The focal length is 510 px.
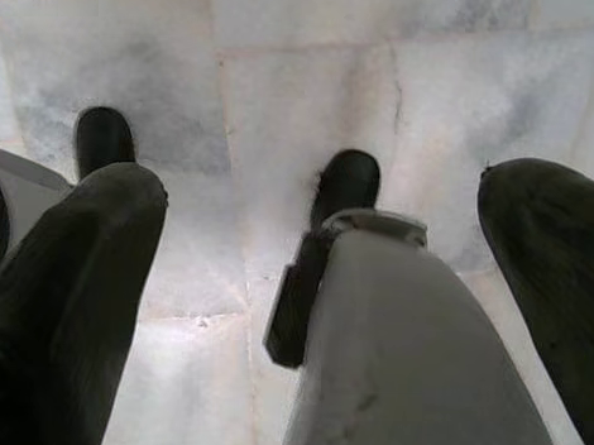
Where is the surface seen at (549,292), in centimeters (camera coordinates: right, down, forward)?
(4.0, 1.1, 8.4)

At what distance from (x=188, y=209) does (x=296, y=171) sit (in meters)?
0.136

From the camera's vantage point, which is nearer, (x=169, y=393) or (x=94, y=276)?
(x=94, y=276)

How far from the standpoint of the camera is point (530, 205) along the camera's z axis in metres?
0.088

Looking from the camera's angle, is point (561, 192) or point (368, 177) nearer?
point (561, 192)

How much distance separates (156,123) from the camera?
0.584 meters

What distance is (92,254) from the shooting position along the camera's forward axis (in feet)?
0.217

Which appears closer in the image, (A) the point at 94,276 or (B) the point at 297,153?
(A) the point at 94,276

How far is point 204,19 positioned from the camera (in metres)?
0.560

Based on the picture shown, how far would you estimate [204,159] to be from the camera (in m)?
0.596

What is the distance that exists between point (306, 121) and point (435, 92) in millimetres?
149

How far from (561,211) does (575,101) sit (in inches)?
24.08

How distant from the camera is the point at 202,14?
0.559 m

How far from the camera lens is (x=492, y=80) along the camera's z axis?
59.6 centimetres

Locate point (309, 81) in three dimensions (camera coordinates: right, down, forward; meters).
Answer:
(0.012, -0.158, 0.582)

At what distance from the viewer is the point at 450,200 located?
628 millimetres

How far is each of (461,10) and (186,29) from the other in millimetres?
302

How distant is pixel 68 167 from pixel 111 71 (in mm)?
124

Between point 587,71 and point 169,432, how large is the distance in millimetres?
685

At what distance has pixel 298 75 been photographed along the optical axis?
0.579 m

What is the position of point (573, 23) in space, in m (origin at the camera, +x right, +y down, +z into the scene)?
(0.301, -0.218, 0.588)
